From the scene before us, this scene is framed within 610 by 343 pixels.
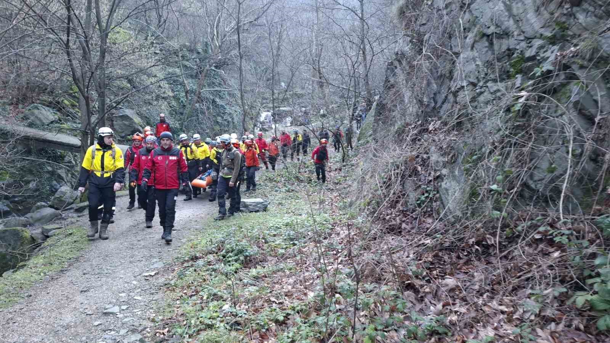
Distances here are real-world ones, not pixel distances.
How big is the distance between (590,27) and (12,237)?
10.9m

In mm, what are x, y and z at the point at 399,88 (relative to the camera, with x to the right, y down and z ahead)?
(2506, -2202, 10039)

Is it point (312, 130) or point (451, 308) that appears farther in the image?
point (312, 130)

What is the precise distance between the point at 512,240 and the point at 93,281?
20.0 ft

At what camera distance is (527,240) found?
4.40 m

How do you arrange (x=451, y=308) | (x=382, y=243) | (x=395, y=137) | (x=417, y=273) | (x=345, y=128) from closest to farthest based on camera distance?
(x=451, y=308)
(x=417, y=273)
(x=382, y=243)
(x=395, y=137)
(x=345, y=128)

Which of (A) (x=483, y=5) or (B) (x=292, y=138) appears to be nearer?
(A) (x=483, y=5)

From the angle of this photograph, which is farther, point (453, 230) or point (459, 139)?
point (459, 139)

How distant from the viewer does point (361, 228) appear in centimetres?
652

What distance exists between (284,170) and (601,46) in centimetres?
1368

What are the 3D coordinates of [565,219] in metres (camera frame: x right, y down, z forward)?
(2.92, 0.54, 4.24)

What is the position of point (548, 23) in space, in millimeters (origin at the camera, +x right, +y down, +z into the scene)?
(3522, -2145, 5461)

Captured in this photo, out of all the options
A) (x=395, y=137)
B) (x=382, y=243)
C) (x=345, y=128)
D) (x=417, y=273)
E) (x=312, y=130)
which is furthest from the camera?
(x=345, y=128)

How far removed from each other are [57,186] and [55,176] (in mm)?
431

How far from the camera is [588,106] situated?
4617 mm

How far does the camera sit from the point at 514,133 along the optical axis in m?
5.26

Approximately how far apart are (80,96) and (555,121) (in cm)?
1312

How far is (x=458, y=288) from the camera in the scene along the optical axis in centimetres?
435

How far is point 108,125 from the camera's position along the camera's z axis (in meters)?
18.6

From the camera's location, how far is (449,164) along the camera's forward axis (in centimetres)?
636

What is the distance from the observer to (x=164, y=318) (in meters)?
4.75

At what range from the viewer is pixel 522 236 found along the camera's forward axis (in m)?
4.43

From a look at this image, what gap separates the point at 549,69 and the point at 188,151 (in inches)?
389
